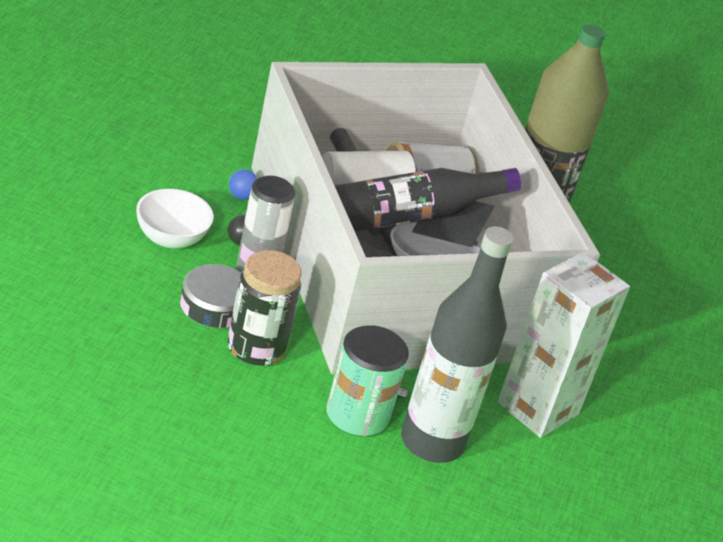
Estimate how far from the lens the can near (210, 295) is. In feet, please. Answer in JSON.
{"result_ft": 6.2}

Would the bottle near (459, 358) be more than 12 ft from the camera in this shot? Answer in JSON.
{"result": false}

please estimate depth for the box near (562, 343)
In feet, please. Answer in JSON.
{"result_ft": 5.8}

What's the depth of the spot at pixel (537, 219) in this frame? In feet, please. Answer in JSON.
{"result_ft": 6.5}

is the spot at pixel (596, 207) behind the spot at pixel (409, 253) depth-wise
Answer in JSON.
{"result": true}

